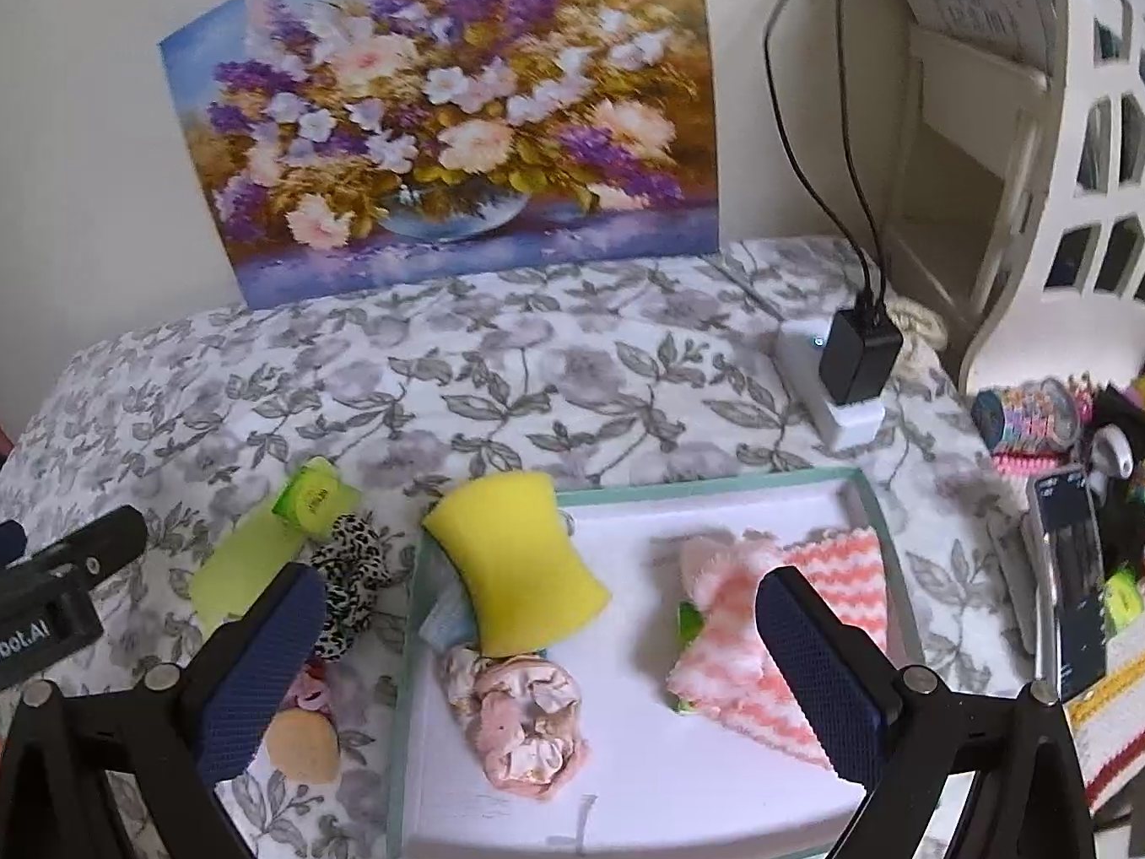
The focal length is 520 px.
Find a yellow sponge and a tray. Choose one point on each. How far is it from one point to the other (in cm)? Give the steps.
Yellow sponge: at (495, 526), depth ≈ 27.0 cm
Tray: at (674, 796), depth ≈ 21.4 cm
Difference in the image plane ≈ 17.2 cm
Depth difference = 27.0 − 21.4 = 5.6 cm
Distance = √(difference in the image plane² + depth difference²) = √(17.2² + 5.6²) = 18.1 cm
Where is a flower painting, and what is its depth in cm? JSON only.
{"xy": [491, 89], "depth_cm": 43.0}
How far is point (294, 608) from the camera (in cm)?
9.0
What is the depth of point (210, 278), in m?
0.621
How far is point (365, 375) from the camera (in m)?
0.461
